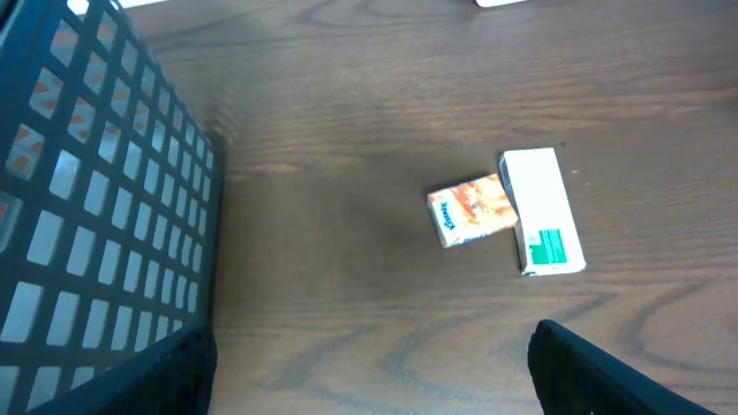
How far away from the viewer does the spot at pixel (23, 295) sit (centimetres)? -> 16.9 centimetres or so.
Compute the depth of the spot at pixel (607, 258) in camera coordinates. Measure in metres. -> The camera is 0.358 metres from the spot at pixel (607, 258).
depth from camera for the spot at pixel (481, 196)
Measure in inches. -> 14.4 inches.
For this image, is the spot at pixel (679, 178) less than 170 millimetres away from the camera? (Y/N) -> N
